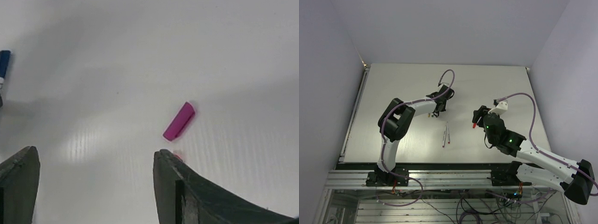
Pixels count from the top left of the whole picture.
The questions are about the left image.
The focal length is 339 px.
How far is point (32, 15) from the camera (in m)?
0.467
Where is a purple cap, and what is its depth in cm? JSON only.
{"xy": [180, 121], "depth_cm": 33.5}
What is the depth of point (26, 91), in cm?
42.2
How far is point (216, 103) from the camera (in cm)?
33.8
